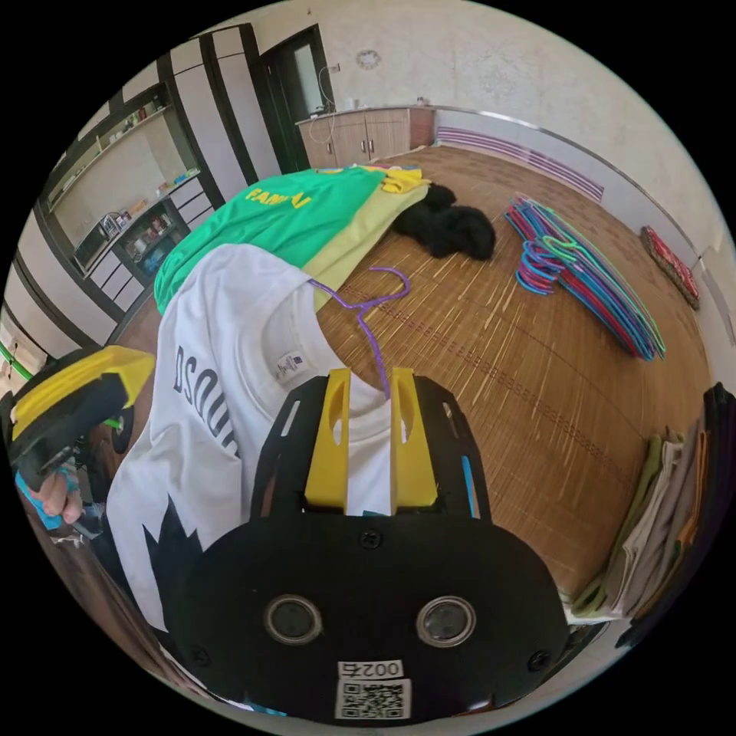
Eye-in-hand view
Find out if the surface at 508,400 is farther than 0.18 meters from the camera Yep.
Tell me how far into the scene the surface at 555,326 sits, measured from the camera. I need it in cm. It's 31.0 centimeters away.
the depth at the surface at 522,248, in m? Depth: 0.421 meters.
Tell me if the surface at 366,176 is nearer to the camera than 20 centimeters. Nope.
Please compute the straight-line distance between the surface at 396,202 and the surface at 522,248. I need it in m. Roughly 0.342 meters.
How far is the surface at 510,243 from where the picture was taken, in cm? 43.2 centimeters, roughly.
